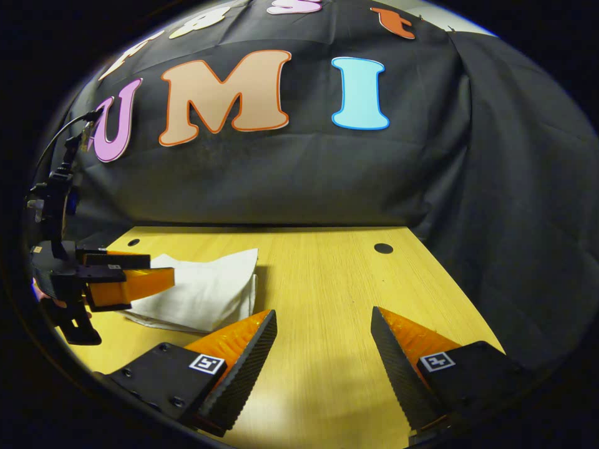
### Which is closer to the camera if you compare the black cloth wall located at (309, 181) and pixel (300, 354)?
pixel (300, 354)

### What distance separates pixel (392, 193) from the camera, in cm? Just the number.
58.4

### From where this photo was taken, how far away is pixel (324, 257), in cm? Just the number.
53.8

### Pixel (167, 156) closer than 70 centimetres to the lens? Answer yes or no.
Yes.

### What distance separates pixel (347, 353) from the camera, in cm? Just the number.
25.5

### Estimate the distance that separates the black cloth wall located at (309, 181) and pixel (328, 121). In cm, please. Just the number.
20.9

